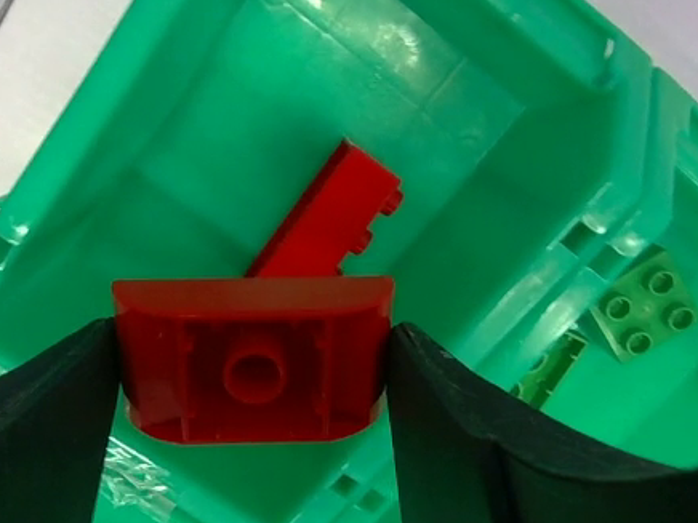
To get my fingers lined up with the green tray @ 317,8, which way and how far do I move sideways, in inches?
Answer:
0.8 inches to the right or so.
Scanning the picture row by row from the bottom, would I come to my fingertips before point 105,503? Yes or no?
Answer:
No.
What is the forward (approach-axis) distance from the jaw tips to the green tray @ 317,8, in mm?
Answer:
That'd be 115 millimeters.
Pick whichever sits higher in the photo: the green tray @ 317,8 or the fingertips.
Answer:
In the photo, the green tray @ 317,8 appears higher than the fingertips.
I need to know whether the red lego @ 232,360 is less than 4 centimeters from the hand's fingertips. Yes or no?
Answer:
yes
